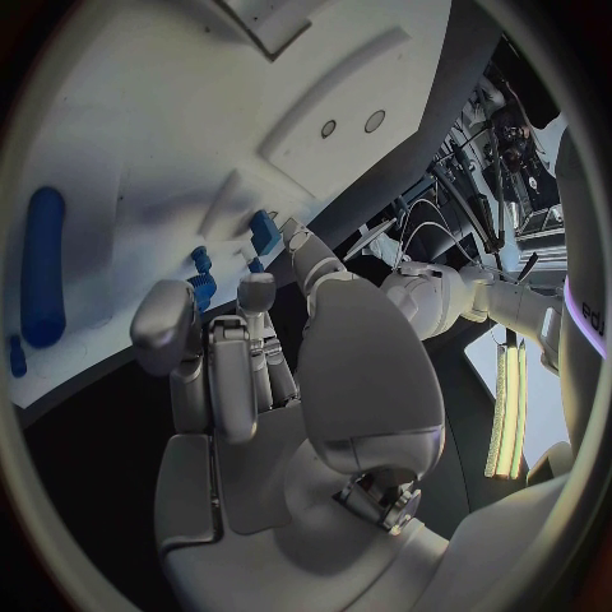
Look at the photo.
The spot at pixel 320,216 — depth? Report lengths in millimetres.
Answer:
250 mm.
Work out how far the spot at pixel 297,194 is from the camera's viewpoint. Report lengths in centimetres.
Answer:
15.2 cm.
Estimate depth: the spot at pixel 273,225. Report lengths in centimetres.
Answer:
12.9 cm.
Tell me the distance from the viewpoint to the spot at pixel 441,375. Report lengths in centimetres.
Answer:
166.7 cm.
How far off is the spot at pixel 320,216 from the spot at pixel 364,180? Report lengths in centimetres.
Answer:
8.1 cm.
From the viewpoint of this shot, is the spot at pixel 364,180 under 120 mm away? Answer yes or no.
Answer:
No.
